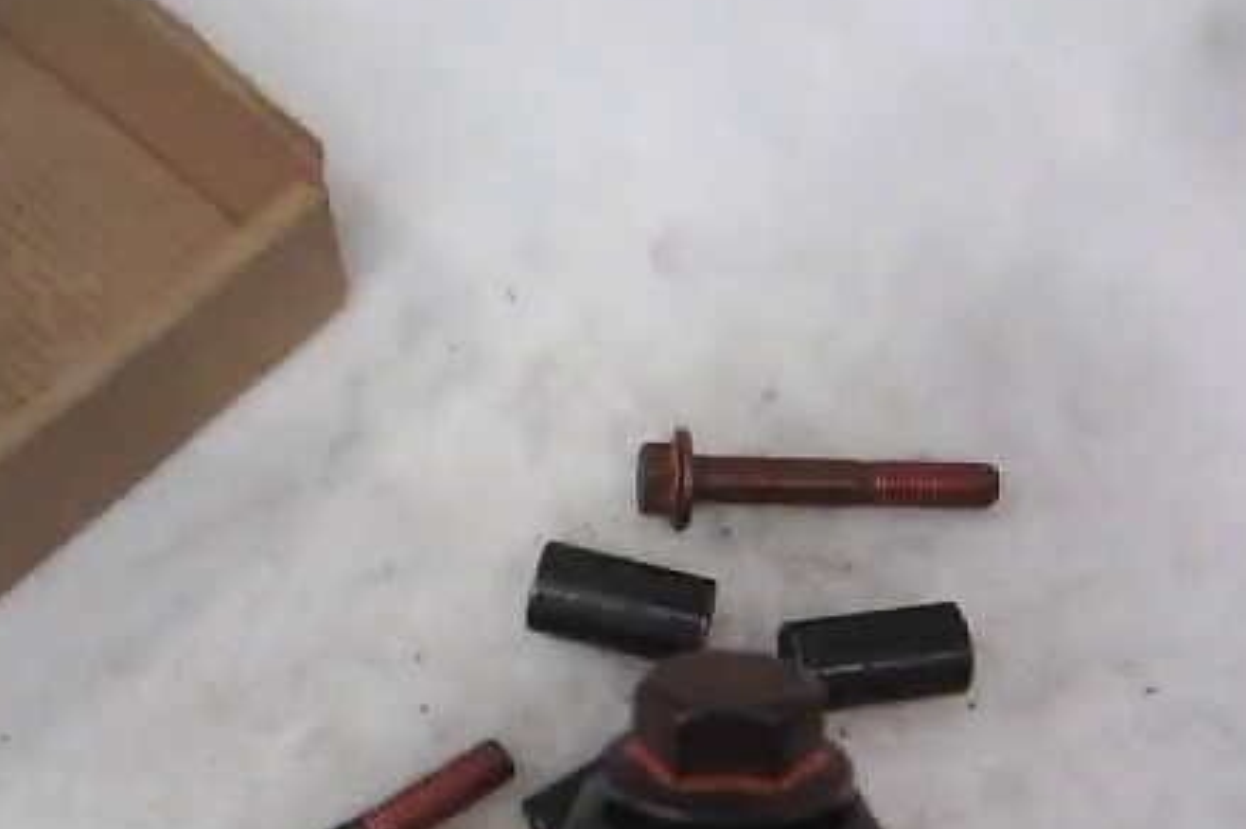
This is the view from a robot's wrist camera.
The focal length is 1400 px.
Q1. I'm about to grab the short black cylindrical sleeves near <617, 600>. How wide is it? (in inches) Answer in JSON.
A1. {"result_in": 0.7}

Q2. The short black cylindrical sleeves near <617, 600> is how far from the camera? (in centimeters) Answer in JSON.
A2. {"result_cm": 27.6}

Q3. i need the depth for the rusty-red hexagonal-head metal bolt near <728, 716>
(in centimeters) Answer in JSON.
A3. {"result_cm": 10.4}

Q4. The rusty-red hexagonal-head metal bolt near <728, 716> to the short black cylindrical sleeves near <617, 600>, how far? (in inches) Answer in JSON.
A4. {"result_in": 6.8}

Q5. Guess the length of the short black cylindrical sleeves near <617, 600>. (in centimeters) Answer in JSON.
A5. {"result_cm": 3.6}

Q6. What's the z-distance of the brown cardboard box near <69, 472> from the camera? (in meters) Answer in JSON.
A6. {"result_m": 0.261}

